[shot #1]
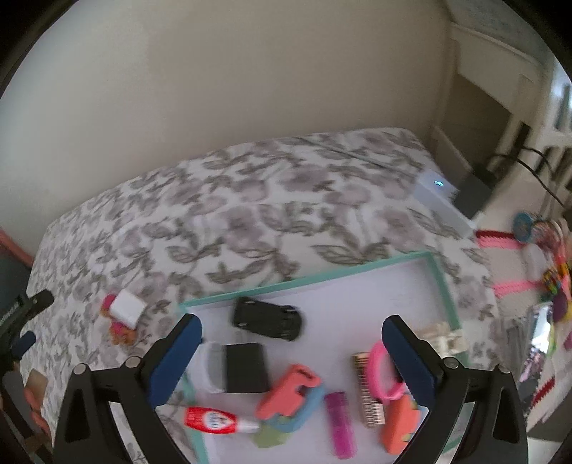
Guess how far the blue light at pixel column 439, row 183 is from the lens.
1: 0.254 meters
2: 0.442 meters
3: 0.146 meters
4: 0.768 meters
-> 1: 0.254 meters
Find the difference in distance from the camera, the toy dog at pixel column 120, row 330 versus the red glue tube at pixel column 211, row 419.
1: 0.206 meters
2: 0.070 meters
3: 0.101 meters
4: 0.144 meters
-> 2: 0.070 meters
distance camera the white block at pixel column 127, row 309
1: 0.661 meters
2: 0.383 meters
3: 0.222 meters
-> 3: 0.222 meters
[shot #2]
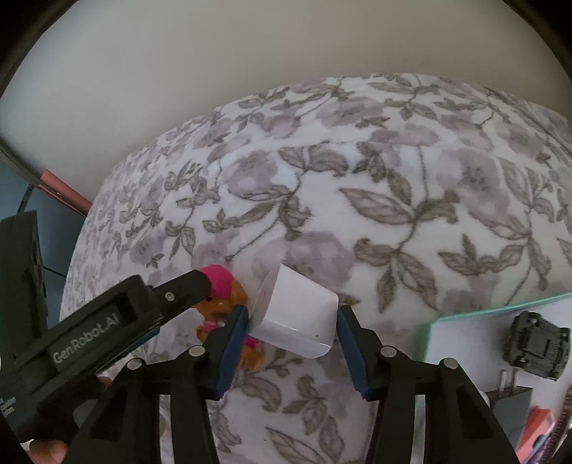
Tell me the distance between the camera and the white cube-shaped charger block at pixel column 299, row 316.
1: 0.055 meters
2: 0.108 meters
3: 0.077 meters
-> 2: 0.108 meters
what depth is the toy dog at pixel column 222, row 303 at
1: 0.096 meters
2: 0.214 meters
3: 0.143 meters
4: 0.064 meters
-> 3: 0.143 meters
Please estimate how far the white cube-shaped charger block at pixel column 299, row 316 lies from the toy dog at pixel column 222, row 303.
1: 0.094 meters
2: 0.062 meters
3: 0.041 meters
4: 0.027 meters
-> 2: 0.062 meters
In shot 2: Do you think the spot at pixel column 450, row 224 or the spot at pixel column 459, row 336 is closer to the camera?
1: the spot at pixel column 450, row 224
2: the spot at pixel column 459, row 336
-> 2: the spot at pixel column 459, row 336
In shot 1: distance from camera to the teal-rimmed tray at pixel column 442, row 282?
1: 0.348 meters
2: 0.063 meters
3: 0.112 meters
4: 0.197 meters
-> 4: 0.197 meters
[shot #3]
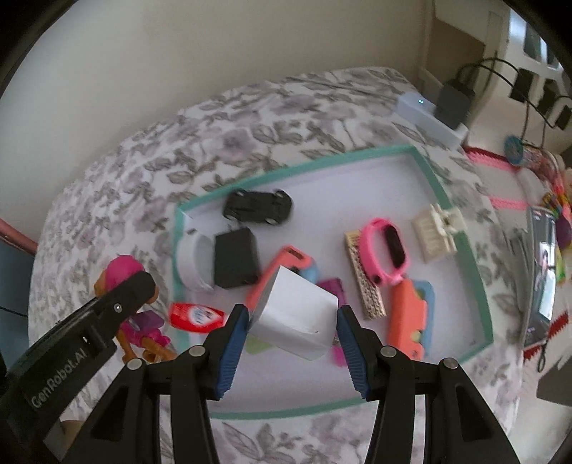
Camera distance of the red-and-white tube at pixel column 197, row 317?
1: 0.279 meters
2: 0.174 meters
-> 2: 0.174 meters
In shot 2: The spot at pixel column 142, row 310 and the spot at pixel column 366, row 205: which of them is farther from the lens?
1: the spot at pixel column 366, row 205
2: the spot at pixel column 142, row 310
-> 1: the spot at pixel column 366, row 205
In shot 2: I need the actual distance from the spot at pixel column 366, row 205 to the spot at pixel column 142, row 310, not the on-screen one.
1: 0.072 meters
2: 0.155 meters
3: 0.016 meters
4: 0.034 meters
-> 2: 0.155 meters
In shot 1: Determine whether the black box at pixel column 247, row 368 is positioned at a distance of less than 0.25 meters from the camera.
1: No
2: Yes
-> 2: Yes
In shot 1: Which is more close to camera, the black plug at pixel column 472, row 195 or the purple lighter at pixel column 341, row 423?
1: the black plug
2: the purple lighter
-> 2: the purple lighter
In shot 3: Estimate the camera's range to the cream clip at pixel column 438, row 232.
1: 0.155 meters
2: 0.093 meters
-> 1: 0.155 meters
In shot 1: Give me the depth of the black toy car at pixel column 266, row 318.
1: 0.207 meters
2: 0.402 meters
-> 1: 0.207 meters
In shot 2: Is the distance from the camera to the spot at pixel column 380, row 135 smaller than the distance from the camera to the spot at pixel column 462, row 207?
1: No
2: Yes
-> 1: No
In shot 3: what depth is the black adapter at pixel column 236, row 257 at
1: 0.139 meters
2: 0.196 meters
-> 2: 0.196 meters
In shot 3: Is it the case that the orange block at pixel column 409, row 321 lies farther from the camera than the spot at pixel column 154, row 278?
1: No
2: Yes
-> 1: No
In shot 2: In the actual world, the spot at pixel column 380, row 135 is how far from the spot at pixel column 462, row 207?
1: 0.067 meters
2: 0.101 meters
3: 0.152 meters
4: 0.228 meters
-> 2: 0.101 meters
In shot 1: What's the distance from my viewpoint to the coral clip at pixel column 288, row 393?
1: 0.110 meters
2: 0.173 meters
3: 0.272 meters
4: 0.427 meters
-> 2: 0.173 meters
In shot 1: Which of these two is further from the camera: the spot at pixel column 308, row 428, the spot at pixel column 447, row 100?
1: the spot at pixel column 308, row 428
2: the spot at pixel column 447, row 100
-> 2: the spot at pixel column 447, row 100
